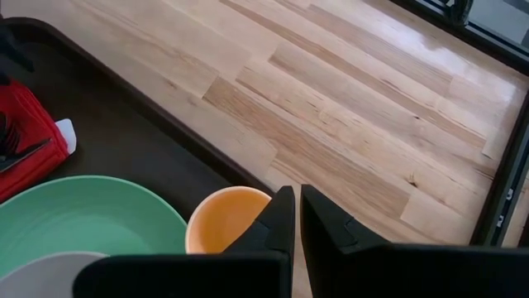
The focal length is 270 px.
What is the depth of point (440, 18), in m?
0.380
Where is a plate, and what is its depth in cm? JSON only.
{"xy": [81, 213], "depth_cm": 29.1}
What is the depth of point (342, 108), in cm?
35.2
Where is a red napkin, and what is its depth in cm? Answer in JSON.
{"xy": [22, 108], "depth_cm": 30.4}
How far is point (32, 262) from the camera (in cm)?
26.5
